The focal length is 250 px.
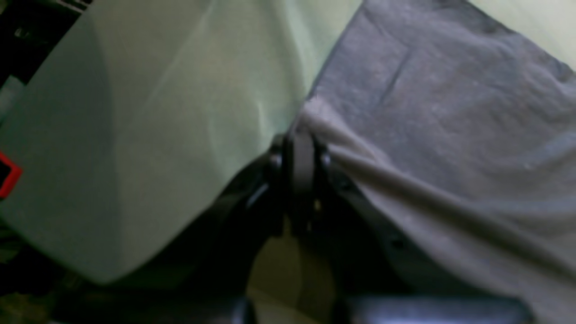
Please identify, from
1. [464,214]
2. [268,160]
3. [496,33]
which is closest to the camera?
[268,160]

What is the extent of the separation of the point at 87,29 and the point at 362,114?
0.27m

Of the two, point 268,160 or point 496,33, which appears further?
point 496,33

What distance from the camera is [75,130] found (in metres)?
0.21

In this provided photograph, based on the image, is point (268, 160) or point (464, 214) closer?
point (268, 160)

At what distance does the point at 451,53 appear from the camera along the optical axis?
242 mm

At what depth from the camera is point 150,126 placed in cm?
21.7

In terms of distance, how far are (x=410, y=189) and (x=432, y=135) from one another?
0.06m

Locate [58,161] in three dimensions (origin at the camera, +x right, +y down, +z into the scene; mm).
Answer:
(-199, -2, 204)

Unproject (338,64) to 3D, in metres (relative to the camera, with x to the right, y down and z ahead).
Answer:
(0.045, -0.098, 0.238)

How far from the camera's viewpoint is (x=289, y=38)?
0.25 m

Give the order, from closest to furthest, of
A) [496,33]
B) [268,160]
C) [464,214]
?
[268,160] → [464,214] → [496,33]

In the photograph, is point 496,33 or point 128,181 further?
point 496,33

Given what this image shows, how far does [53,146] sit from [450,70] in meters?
0.37

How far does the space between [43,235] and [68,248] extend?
2.3 centimetres

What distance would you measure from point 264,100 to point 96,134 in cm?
15.0

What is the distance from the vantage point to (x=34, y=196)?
7.73 inches

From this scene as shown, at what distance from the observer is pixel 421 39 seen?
0.24 metres

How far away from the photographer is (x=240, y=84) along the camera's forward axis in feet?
0.77

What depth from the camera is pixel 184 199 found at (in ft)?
0.68

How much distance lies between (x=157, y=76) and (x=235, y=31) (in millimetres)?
88

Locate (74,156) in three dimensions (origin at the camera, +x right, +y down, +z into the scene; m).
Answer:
(-0.186, -0.007, 0.206)

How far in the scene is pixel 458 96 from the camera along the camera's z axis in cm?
23.3
